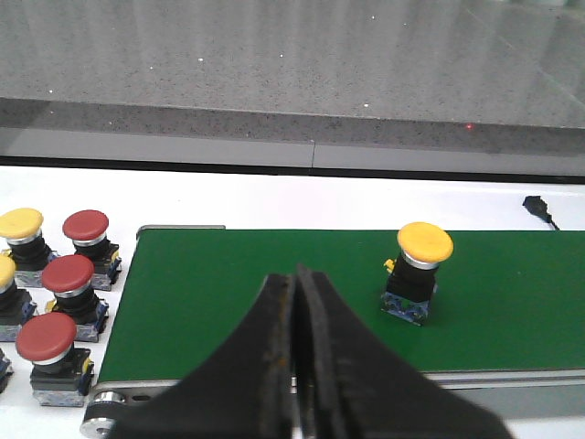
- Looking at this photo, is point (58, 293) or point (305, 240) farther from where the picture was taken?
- Point (305, 240) is further away.
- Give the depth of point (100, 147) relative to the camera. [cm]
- It's 58.4 cm away.
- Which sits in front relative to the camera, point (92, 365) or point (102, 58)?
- Point (92, 365) is nearer.
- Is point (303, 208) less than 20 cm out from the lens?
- no
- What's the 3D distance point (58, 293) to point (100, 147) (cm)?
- I'd say 28.3 cm.
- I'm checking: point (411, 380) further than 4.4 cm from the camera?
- yes
